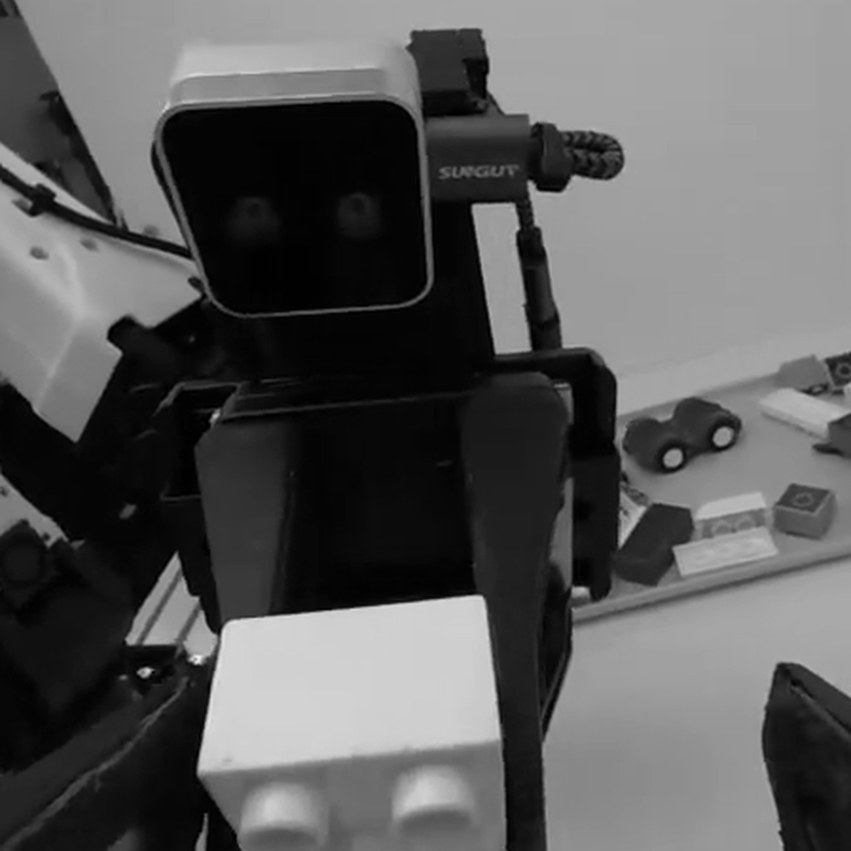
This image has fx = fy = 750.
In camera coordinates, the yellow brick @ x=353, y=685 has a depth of 8 centimetres.
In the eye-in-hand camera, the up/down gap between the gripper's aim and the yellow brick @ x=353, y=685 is 1 centimetre up.
